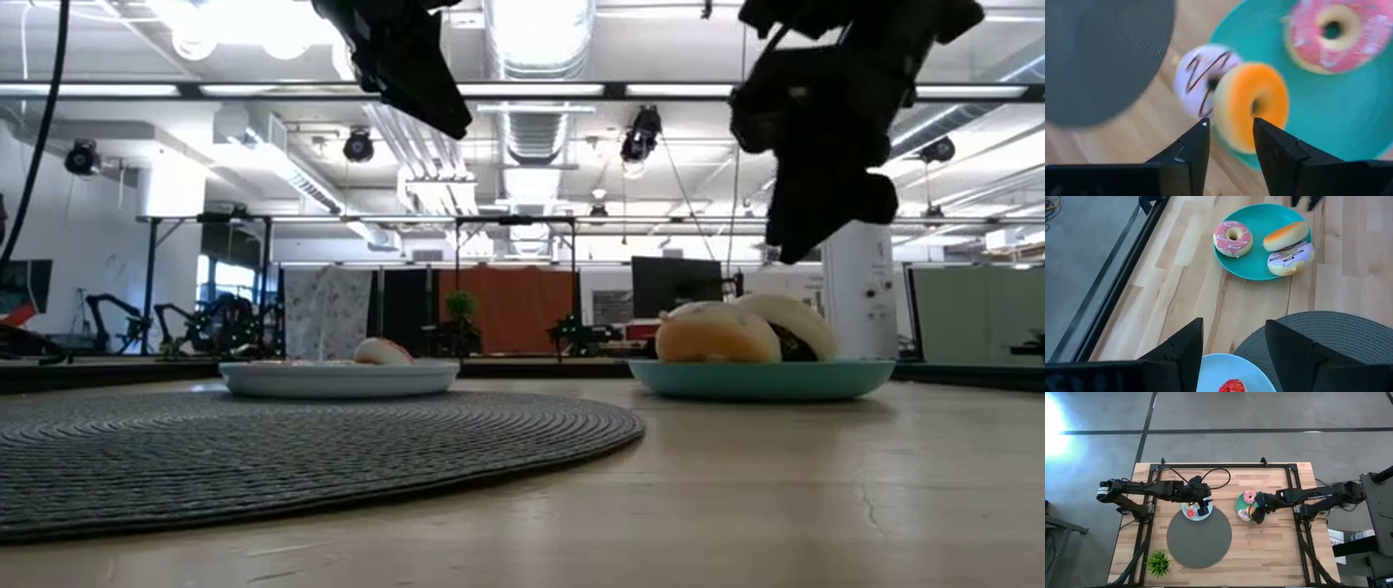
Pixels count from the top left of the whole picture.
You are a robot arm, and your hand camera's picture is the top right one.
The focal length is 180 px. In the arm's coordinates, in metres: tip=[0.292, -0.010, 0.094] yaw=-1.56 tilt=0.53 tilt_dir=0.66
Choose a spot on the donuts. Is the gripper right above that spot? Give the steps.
Donuts: pixel (1232, 95)
Going straight down, the gripper lands at: (1243, 123)
Error right in the picture: about -0.008 m
Error up in the picture: about 0.021 m
Picture right, in the arm's axes = (cos(yaw), sin(yaw)) = (cos(-1.56), sin(-1.56)) = (0.011, -1.000)
Picture up, in the arm's axes = (-sin(yaw), cos(yaw)) = (1.000, 0.011)
Move = error right * picture right + error up * picture up = -0.008 * (0.011, -1.000) + 0.021 * (1.000, 0.011) = (0.021, 0.008) m
Target = tip + move = (0.292, -0.010) + (0.021, 0.008) = (0.313, -0.002) m
Length of the move = sqrt(0.021^2 + 0.008^2) = 0.022 m
Lined up (within 0.02 m)? 0.022 >= 0.02, so no
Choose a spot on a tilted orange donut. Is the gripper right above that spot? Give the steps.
Tilted orange donut: pixel (1251, 106)
Going straight down, the gripper lands at: (1243, 123)
Error right in the picture: about 0.004 m
Error up in the picture: about 0.013 m
Picture right, in the arm's axes = (cos(yaw), sin(yaw)) = (cos(-1.56), sin(-1.56)) = (0.011, -1.000)
Picture up, in the arm's axes = (-sin(yaw), cos(yaw)) = (1.000, 0.011)
Move = error right * picture right + error up * picture up = 0.004 * (0.011, -1.000) + 0.013 * (1.000, 0.011) = (0.013, -0.004) m
Target = tip + move = (0.292, -0.010) + (0.013, -0.004) = (0.305, -0.014) m
Length of the move = sqrt(0.013^2 + (-0.004)^2) = 0.014 m
Lined up (within 0.02 m)? 0.014 < 0.02, so yes
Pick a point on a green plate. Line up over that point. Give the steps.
Green plate: pixel (1349, 103)
Going straight down, the gripper lands at: (1243, 123)
Error right in the picture: about 0.091 m
Error up in the picture: about 0.016 m
Picture right, in the arm's axes = (cos(yaw), sin(yaw)) = (cos(-1.56), sin(-1.56)) = (0.011, -1.000)
Picture up, in the arm's axes = (-sin(yaw), cos(yaw)) = (1.000, 0.011)
Move = error right * picture right + error up * picture up = 0.091 * (0.011, -1.000) + 0.016 * (1.000, 0.011) = (0.017, -0.091) m
Target = tip + move = (0.292, -0.010) + (0.017, -0.091) = (0.309, -0.101) m
Length of the move = sqrt(0.017^2 + (-0.091)^2) = 0.093 m
Already lined up (within 0.02 m)? 0.093 >= 0.02, so no
